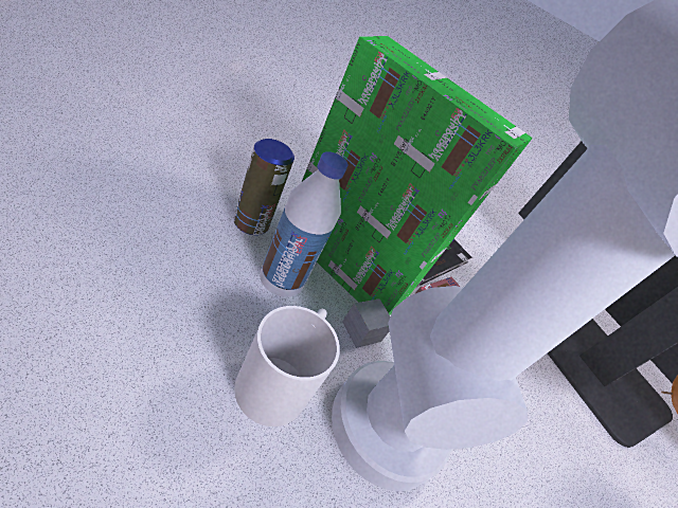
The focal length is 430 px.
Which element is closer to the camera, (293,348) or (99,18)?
(293,348)

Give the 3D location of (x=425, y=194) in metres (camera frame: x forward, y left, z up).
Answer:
(0.482, -0.096, 0.067)

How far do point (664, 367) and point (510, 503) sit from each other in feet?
1.08

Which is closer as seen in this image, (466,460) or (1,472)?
(1,472)

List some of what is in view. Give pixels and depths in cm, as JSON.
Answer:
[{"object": "box", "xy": [405, 168], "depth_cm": 48.6}, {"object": "block", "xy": [367, 323], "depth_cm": 53.4}, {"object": "mug", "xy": [293, 354], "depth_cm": 48.5}, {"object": "bottle", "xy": [304, 228], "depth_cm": 48.4}]

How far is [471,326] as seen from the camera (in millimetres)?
329

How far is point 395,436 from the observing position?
16.89 inches

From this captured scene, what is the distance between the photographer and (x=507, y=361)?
1.065ft

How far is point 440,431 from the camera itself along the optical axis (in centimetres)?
36.9

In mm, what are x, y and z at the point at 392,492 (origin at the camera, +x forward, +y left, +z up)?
(446, -55, -246)

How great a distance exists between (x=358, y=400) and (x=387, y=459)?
2.52 inches

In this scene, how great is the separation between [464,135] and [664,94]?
0.760 feet

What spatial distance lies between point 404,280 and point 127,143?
0.46m

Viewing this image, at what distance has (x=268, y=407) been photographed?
418 millimetres

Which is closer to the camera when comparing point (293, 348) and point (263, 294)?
point (293, 348)

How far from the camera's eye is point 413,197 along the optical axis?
49.3cm

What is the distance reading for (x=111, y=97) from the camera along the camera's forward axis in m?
0.72

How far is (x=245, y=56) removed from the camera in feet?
3.32
